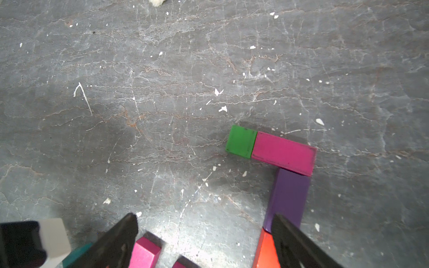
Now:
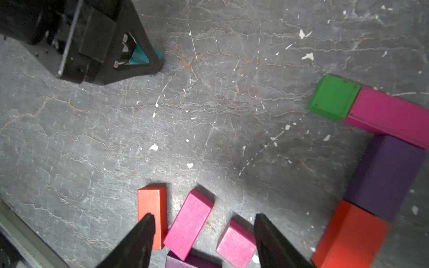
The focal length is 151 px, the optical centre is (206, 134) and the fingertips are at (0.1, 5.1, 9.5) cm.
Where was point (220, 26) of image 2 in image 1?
[156, 91]
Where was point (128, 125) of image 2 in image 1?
[84, 183]
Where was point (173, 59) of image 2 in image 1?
[121, 120]
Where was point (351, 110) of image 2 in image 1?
[253, 151]
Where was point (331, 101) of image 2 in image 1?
[238, 145]
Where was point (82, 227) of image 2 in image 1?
out of view
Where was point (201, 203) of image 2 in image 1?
[145, 251]
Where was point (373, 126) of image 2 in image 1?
[270, 162]
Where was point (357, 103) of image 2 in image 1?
[256, 145]
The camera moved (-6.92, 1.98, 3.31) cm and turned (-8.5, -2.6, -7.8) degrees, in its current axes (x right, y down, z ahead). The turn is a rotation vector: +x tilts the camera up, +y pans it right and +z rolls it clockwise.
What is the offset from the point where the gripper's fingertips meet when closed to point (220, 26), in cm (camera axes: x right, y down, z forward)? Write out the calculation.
Match in image 1: (156, 91)
Lens distortion: small
With the camera's turn undone = (156, 91) rotated by (8.5, 2.6, 7.8) degrees = (169, 60)
Parallax in x = 169 − 220 = -51 px
Pixels from centre = 169 − 206 = -37 px
Depth = (focal length × move right − pixels from centre × move ahead) ÷ parallax = (151 × (-6.92) − (-37) × 3.31) ÷ (-51) = (-1044.92 − (-122.47)) ÷ (-51) = -922.45 ÷ (-51) = 18.1 cm
Right of the camera ≈ 1.7 cm
Down from the camera ≈ -12.1 cm
Offset = (right, down, depth) − fingertips = (1.7, -12.1, 18.1) − (0.1, 5.1, 9.5) = (1.6, -17.2, 8.6) cm
Is that point where the fingertips would close? no
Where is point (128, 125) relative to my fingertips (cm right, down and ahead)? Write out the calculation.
Match in image 1: (84, 183)
Lens distortion: small
With the camera's turn undone = (84, 183) rotated by (8.5, 2.6, 7.8) degrees = (94, 143)
Parallax in x = 94 − 128 = -34 px
Pixels from centre = 94 − 206 = -112 px
Depth = (focal length × move right − pixels from centre × move ahead) ÷ parallax = (151 × (-6.92) − (-112) × 3.31) ÷ (-34) = (-1044.92 − (-370.72)) ÷ (-34) = -674.2 ÷ (-34) = 19.8 cm
Right of the camera ≈ -10.4 cm
Down from the camera ≈ -1.0 cm
Offset = (right, down, depth) − fingertips = (-10.4, -1.0, 19.8) − (0.1, 5.1, 9.5) = (-10.5, -6.1, 10.3) cm
Is that point where the fingertips would close? no
